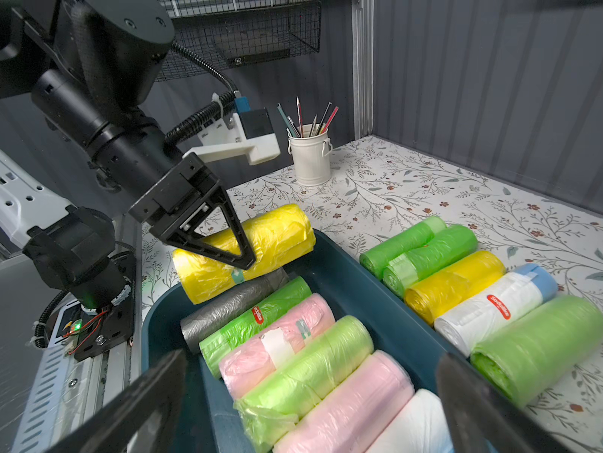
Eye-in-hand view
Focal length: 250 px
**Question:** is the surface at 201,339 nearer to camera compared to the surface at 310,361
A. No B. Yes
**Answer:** A

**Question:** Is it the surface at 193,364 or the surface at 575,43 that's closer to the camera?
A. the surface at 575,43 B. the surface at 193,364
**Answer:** B

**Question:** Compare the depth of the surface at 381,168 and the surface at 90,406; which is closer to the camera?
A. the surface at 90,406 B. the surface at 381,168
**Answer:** A

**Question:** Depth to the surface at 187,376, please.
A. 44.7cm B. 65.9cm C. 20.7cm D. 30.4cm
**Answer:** D

